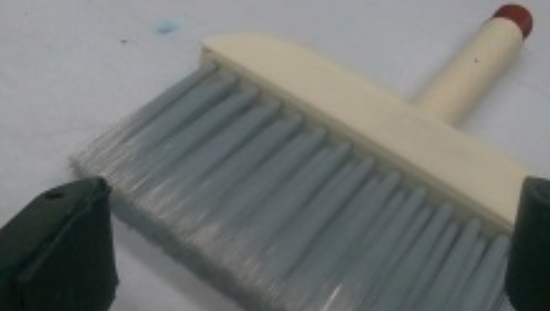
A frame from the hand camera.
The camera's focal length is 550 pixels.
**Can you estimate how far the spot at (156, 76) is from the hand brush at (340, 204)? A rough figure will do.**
I'd say 94mm.

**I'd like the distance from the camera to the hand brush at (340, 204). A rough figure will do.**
Maybe 169mm.

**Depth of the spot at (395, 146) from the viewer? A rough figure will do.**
181mm or so.

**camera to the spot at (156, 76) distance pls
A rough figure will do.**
Around 217mm.

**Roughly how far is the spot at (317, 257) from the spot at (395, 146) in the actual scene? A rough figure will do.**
About 49mm, straight-line.

